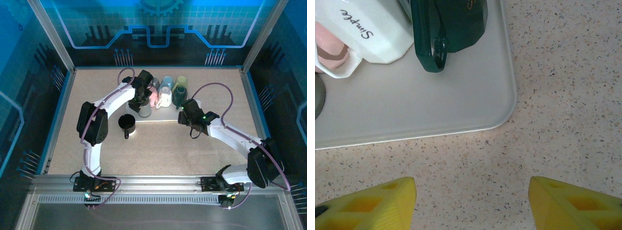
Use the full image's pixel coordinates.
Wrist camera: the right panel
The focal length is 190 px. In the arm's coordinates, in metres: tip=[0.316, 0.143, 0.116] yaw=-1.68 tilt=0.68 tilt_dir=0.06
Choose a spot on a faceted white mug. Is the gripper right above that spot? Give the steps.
Faceted white mug: at (368, 33)
Spot straight below the gripper: (485, 171)
Error right in the picture ≈ -0.105 m
Error up in the picture ≈ 0.129 m
Picture right, in the arm's axes = (cos(yaw), sin(yaw)) = (cos(-1.68), sin(-1.68)) = (-0.109, -0.994)
Picture up, in the arm's axes = (-sin(yaw), cos(yaw)) = (0.994, -0.109)
Move = error right · picture right + error up · picture up = -0.105 · (-0.109, -0.994) + 0.129 · (0.994, -0.109) = (0.140, 0.090) m
Target = tip + move = (0.316, 0.143) + (0.140, 0.090) = (0.456, 0.233) m
Distance to move = √(0.140² + 0.090²) = 0.166 m
Lined up (within 0.02 m)? 0.166 ≥ 0.02, so no
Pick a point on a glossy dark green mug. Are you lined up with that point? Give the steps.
Glossy dark green mug: at (454, 24)
Spot straight below the gripper: (485, 171)
Error right in the picture ≈ -0.022 m
Error up in the picture ≈ 0.135 m
Picture right, in the arm's axes = (cos(yaw), sin(yaw)) = (cos(-1.68), sin(-1.68)) = (-0.109, -0.994)
Picture up, in the arm's axes = (-sin(yaw), cos(yaw)) = (0.994, -0.109)
Move = error right · picture right + error up · picture up = -0.022 · (-0.109, -0.994) + 0.135 · (0.994, -0.109) = (0.137, 0.007) m
Target = tip + move = (0.316, 0.143) + (0.137, 0.007) = (0.453, 0.150) m
Distance to move = √(0.137² + 0.007²) = 0.137 m
Lined up (within 0.02 m)? 0.137 ≥ 0.02, so no
